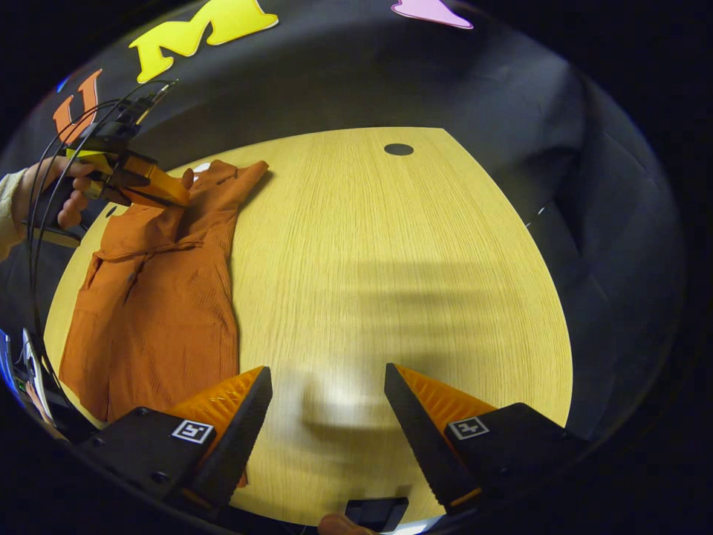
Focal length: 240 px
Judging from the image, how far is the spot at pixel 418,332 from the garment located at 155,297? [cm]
30.4 cm
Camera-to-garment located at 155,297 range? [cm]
21.9 cm
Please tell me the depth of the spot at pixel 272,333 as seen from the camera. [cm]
20.2 cm
